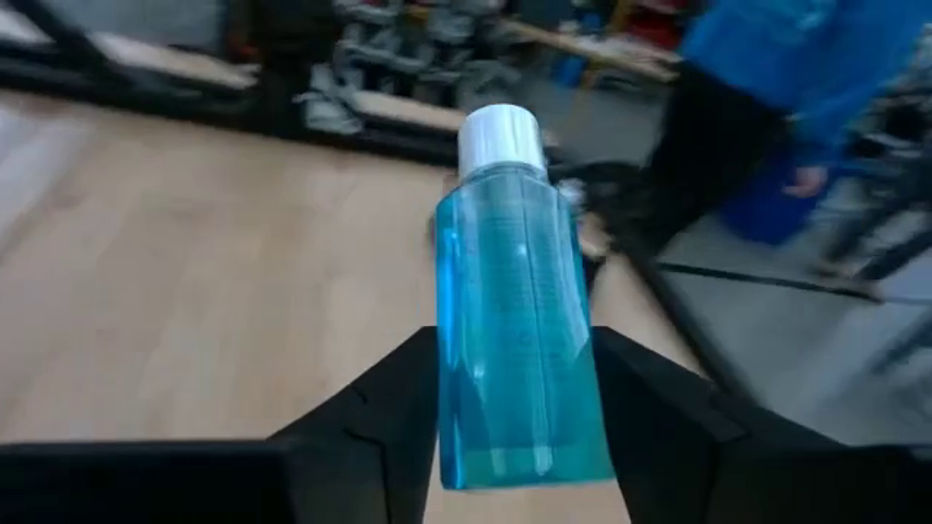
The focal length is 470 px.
Using the white cap at pixel (500, 131) as the anchor, which vertical direction in the image is the blue bottle? Answer up or down.
Answer: down
Is the width of the blue bottle small enough for fingers that open to 1.7cm?
Answer: No.
